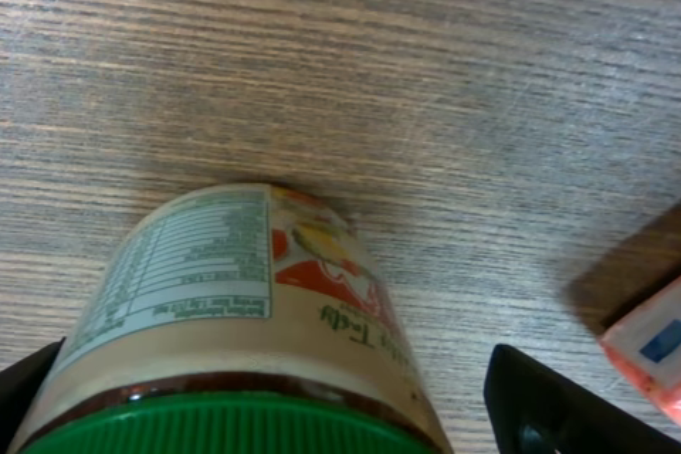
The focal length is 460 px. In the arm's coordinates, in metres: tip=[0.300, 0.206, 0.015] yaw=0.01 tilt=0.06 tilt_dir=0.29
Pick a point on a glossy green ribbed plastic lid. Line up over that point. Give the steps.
Glossy green ribbed plastic lid: at (216, 423)
Going straight down, the gripper lands at: (276, 289)
Gap right in the picture: about -0.010 m
Gap up in the picture: about 0.026 m, ignoring height (the point only appears below the landing spot because of the viewpoint)
Picture right, in the arm's axes = (cos(yaw), sin(yaw)) = (cos(0.01), sin(0.01)) = (1.000, 0.010)
Picture up, in the arm's axes = (-sin(yaw), cos(yaw)) = (-0.010, 1.000)
Move = gap right * picture right + gap up * picture up = -0.010 * (1.000, 0.010) + 0.026 * (-0.010, 1.000) = (-0.010, 0.026) m
New position = tip + move = (0.300, 0.206) + (-0.010, 0.026) = (0.290, 0.232) m
Distance to move = sqrt((-0.010)^2 + 0.026^2) = 0.028 m
Lined up to begin with (within 0.02 m)? 0.028 >= 0.02, so no
